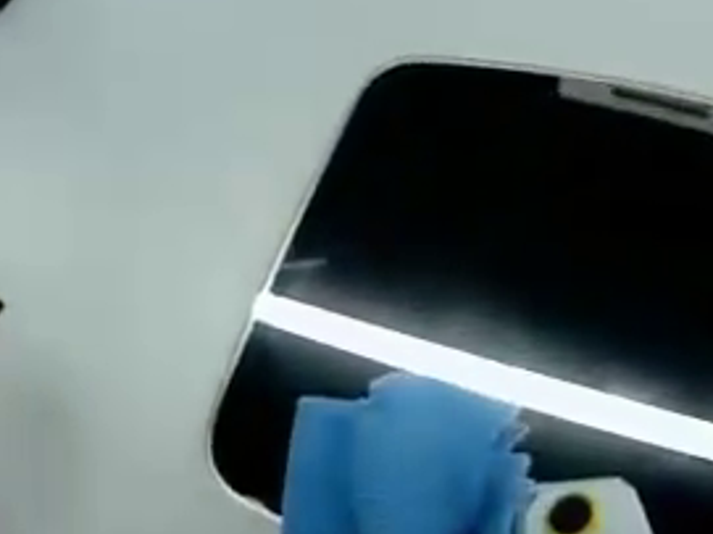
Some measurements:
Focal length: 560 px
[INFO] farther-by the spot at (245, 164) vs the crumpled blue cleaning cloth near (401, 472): 11 cm
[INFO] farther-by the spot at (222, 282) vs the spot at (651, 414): 7 cm
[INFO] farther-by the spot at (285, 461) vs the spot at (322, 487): 3 cm
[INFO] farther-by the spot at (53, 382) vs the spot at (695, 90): 5 cm
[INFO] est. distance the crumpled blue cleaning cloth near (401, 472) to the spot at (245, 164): 15 cm
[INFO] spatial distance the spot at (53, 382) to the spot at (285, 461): 12 cm
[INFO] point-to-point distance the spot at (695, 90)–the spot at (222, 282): 18 cm
